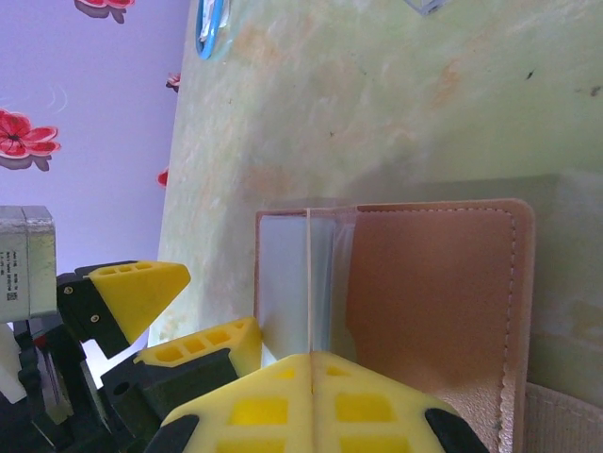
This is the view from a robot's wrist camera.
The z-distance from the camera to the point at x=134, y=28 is 62.4 cm.
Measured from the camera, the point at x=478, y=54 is 10.7 cm away.
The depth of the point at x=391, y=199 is 13.3 cm.
